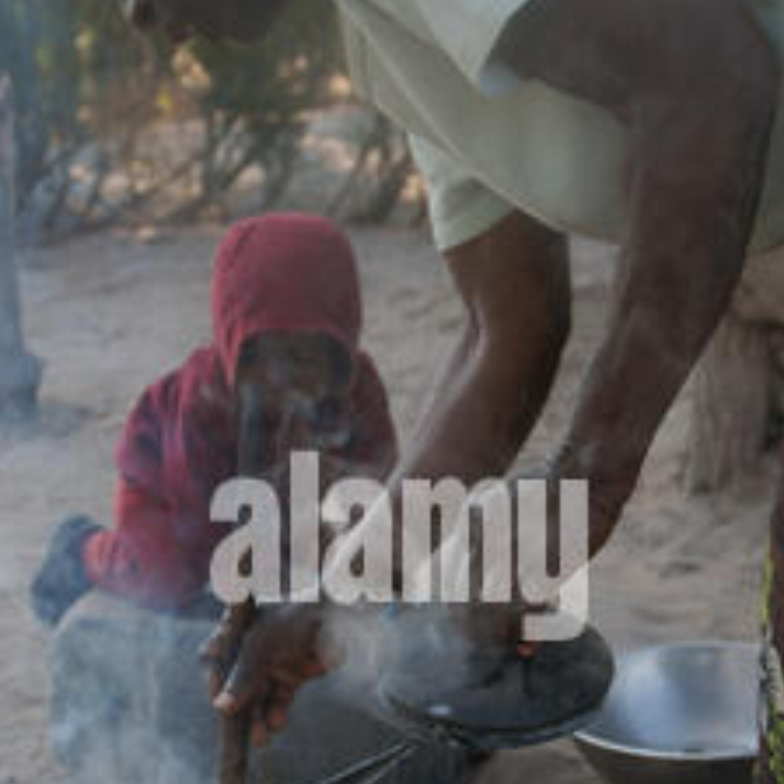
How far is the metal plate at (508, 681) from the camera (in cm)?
172.0
